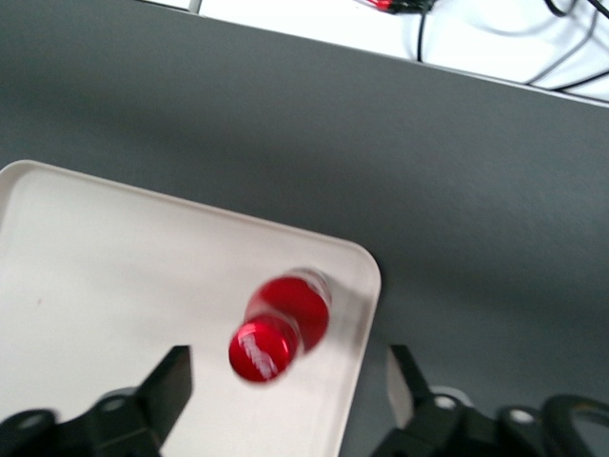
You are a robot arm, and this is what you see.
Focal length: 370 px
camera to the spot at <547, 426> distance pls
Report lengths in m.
0.086
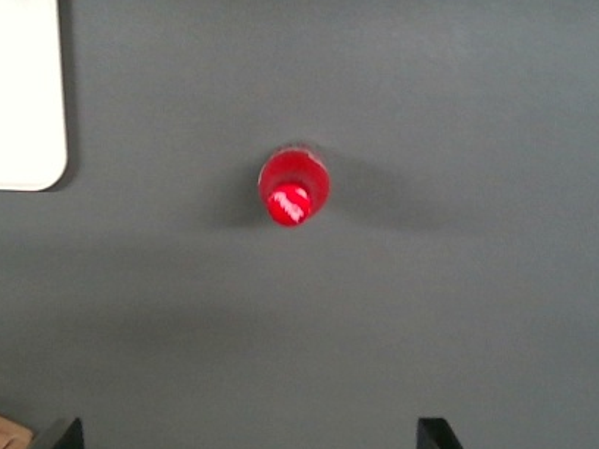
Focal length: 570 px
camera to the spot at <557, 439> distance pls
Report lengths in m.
0.574
